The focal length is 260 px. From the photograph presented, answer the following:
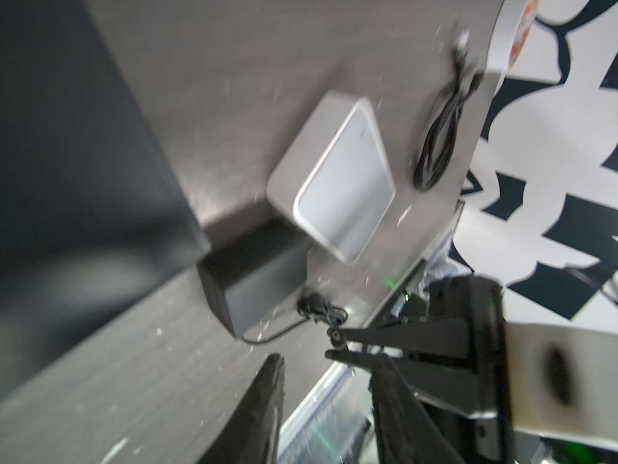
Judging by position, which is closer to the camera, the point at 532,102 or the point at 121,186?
the point at 121,186

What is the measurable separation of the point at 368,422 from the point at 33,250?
895mm

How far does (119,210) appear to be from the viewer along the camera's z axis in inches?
2.81

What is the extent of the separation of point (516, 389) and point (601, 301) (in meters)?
0.59

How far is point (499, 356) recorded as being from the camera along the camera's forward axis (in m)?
0.14

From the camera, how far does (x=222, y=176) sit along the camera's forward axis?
11.7 centimetres

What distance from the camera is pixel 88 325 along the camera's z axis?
78 millimetres

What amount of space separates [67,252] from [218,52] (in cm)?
7.6

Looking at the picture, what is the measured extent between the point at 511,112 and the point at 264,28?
555mm

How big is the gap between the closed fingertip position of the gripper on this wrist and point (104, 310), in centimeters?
7.1

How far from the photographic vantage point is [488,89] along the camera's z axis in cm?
37.6

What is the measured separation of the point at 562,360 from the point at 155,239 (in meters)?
0.15

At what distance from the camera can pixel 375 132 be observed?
0.496 feet

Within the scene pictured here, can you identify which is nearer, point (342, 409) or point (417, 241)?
point (417, 241)

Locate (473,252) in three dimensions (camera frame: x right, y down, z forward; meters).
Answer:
(0.421, 0.047, 0.633)

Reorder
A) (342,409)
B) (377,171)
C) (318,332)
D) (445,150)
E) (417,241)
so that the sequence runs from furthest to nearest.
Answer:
(342,409), (417,241), (445,150), (318,332), (377,171)

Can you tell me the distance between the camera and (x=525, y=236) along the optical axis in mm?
534

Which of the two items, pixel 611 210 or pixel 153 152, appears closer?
pixel 153 152

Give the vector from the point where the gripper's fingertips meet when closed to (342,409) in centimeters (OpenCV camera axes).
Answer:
(5.7, 25.4, 38.5)

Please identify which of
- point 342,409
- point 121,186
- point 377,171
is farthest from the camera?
point 342,409

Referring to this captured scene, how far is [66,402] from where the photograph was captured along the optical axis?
0.11 meters

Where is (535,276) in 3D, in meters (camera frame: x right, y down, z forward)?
(0.512, 0.093, 0.554)

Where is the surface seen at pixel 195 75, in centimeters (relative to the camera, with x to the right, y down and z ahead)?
(-4.0, -5.2, 9.3)

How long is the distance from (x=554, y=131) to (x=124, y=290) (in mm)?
631

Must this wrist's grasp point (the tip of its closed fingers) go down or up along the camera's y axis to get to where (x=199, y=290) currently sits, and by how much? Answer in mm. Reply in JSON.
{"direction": "up", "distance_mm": 20}

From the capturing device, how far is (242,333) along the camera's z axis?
13.2 cm

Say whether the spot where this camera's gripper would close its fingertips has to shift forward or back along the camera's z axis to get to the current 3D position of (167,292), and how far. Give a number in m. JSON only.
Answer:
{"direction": "forward", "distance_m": 0.026}
